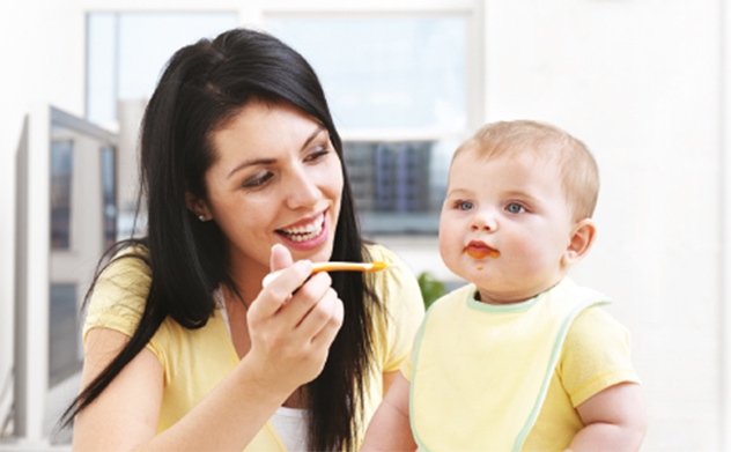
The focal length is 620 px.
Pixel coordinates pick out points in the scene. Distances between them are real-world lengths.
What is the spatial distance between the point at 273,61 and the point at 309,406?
0.63 metres

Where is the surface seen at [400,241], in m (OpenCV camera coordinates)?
(0.18, 0.07, 3.10)

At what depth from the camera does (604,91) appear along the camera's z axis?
2.81m

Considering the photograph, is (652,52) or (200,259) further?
(652,52)

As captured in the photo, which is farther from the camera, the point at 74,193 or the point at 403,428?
the point at 74,193

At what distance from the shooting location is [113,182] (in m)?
2.86

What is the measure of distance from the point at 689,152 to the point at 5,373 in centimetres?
300

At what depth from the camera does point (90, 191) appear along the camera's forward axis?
262cm

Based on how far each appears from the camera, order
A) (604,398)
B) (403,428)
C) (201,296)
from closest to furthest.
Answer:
1. (604,398)
2. (403,428)
3. (201,296)

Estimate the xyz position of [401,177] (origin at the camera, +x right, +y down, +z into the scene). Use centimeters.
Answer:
(18, -24, 311)

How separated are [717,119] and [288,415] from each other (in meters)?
2.50

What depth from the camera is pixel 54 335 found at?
7.39 feet

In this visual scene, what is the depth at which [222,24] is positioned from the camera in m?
3.15

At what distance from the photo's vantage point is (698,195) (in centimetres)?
277

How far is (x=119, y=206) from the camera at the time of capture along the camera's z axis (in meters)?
2.95

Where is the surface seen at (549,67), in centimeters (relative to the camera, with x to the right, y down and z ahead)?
(84, -72, 282)

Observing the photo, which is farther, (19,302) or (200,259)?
(19,302)

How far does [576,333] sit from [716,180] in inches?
93.7

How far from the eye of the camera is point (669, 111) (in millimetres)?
2795

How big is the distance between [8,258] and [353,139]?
5.21 ft

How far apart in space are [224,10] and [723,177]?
2.46 meters

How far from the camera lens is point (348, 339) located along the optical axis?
1.22 m

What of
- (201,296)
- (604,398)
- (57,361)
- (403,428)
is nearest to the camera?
(604,398)
